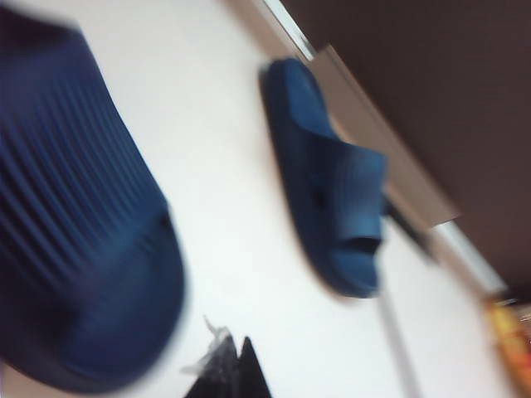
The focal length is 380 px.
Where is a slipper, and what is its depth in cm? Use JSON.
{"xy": [333, 177], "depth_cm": 36.5}
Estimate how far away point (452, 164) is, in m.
0.66
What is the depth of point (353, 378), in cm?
34.4
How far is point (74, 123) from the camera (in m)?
0.16
